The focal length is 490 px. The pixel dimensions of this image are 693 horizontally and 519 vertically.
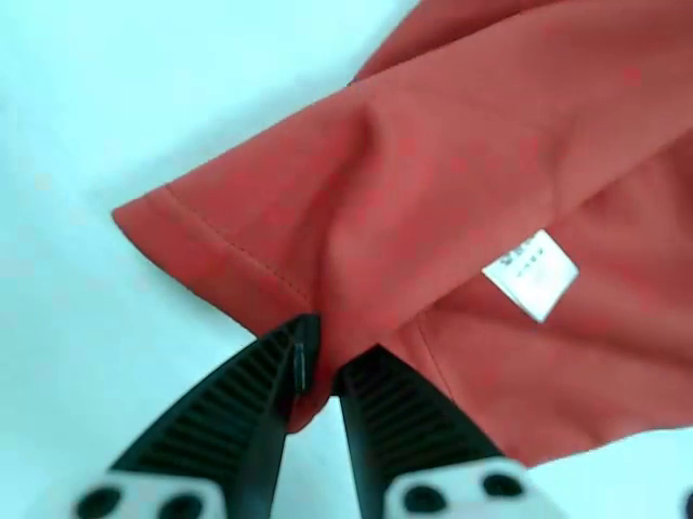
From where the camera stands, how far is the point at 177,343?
0.578ft

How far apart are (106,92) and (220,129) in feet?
0.105

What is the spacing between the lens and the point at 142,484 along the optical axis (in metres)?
0.074

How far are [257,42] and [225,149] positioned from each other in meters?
0.031

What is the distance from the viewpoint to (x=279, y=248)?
14.9 cm

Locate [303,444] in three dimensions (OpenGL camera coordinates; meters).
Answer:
(-0.012, -0.075, -0.194)

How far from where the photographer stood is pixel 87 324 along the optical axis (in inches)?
6.75

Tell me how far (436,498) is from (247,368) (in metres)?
0.049

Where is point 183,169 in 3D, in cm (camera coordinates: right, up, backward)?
(-4.6, 2.5, -14.9)

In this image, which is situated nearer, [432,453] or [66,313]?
[432,453]

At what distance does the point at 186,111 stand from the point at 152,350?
0.284 ft

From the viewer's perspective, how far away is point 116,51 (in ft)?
0.439

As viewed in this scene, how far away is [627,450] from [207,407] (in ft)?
0.570

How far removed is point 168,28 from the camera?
13.2cm

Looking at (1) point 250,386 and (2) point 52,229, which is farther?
(2) point 52,229

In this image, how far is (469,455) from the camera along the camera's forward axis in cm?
8.4

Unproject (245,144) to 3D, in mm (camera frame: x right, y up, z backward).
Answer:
(-26, 32, -144)

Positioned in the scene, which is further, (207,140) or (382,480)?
(207,140)

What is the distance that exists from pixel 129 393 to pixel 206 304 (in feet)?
0.158

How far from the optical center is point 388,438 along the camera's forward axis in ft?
0.295

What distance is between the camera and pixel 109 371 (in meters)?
0.179
